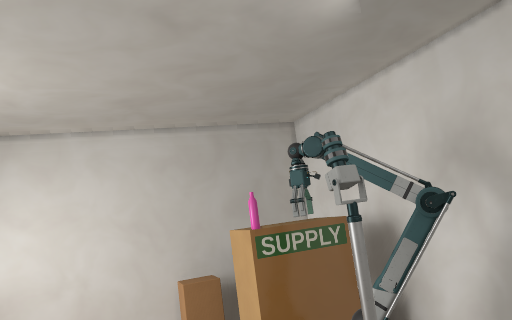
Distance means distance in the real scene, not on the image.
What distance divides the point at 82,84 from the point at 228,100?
955mm

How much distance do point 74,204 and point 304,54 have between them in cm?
199.5

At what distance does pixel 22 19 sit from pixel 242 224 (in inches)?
91.29

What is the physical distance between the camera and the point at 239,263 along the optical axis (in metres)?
2.358

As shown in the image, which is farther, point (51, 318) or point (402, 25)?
point (51, 318)

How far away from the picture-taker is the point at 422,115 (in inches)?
88.03

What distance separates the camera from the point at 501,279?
186.3 cm

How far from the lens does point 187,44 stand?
1.786 metres

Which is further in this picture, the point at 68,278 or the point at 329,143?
the point at 68,278

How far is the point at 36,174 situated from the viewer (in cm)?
291.2

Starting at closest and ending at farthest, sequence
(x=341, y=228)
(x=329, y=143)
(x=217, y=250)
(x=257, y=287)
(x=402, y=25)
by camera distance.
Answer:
(x=329, y=143) → (x=402, y=25) → (x=257, y=287) → (x=341, y=228) → (x=217, y=250)

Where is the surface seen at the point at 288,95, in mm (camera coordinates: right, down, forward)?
(224, -444, 2808)

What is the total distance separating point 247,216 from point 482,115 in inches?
78.72

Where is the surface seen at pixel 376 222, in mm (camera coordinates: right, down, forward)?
(794, 412, 2687)

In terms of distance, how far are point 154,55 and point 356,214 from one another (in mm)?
1128

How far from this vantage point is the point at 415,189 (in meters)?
1.701

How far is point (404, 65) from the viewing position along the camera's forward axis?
2335 millimetres

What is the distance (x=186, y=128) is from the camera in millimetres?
3344

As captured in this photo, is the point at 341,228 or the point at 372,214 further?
the point at 372,214

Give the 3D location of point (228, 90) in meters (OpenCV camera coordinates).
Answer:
(-0.170, -0.429, 2.519)

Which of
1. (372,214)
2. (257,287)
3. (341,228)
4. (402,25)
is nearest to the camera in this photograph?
(402,25)

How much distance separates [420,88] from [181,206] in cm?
194.6

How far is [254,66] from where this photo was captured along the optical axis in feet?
7.097
